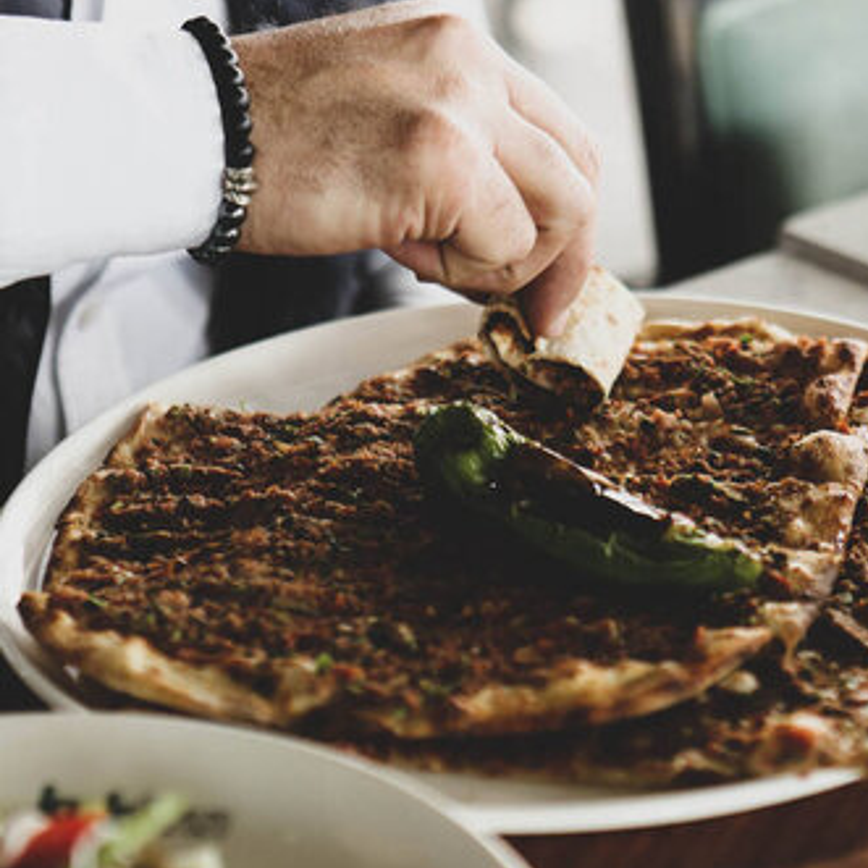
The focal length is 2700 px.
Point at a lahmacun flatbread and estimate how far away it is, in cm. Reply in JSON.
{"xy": [439, 599], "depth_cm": 77.3}
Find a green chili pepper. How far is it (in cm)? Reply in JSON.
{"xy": [570, 507], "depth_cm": 78.3}
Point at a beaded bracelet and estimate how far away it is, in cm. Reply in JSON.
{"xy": [234, 140], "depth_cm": 81.1}
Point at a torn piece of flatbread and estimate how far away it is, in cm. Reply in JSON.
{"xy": [575, 344], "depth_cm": 87.1}
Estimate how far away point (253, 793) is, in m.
0.665
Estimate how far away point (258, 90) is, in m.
0.822
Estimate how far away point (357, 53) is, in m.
0.825
